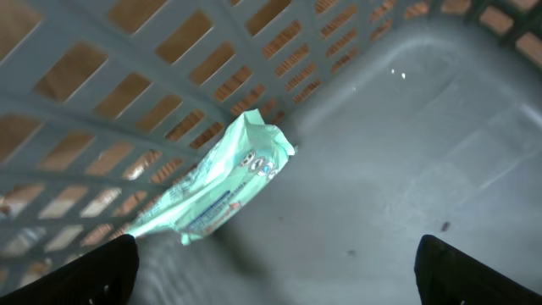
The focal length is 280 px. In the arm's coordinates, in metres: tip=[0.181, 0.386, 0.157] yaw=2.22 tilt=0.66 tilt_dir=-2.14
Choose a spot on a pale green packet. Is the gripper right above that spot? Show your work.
Pale green packet: at (216, 191)
Going straight down, the gripper lands at: (314, 220)
Offset right in the image ~ -0.062 m
Offset up in the image ~ 0.022 m
Image right, in the arm's axes = (cos(yaw), sin(yaw)) = (cos(2.22), sin(2.22)) = (-0.605, 0.797)
Image up, in the arm's axes = (-sin(yaw), cos(yaw)) = (-0.797, -0.605)
Move = offset right * image right + offset up * image up = -0.062 * (-0.605, 0.797) + 0.022 * (-0.797, -0.605) = (0.020, -0.063) m
New position = tip + move = (0.181, 0.386) + (0.020, -0.063) = (0.201, 0.323) m
Distance to move = sqrt(0.020**2 + (-0.063)**2) = 0.066 m
Lined up (within 0.02 m)? 0.066 >= 0.02, so no
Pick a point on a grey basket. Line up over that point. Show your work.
Grey basket: at (423, 152)
Going straight down, the gripper lands at: (314, 220)
Offset right in the image ~ 0.085 m
Offset up in the image ~ 0.055 m
Image right, in the arm's axes = (cos(yaw), sin(yaw)) = (cos(2.22), sin(2.22)) = (-0.605, 0.797)
Image up, in the arm's axes = (-sin(yaw), cos(yaw)) = (-0.797, -0.605)
Move = offset right * image right + offset up * image up = 0.085 * (-0.605, 0.797) + 0.055 * (-0.797, -0.605) = (-0.095, 0.034) m
New position = tip + move = (0.181, 0.386) + (-0.095, 0.034) = (0.086, 0.420) m
Distance to move = sqrt((-0.095)**2 + 0.034**2) = 0.101 m
Lined up already (within 0.02 m)? 0.101 >= 0.02, so no
